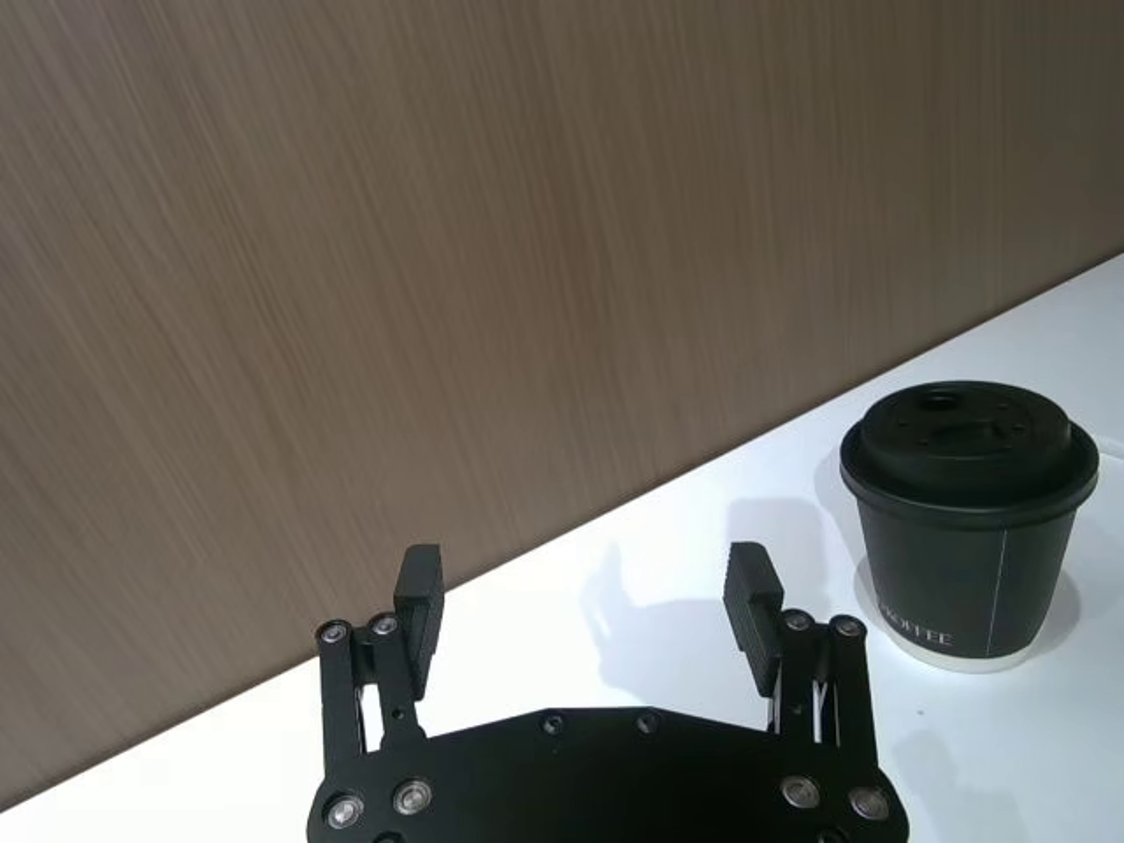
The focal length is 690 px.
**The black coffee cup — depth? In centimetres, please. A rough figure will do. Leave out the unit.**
24

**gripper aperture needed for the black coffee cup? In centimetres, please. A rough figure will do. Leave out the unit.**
9

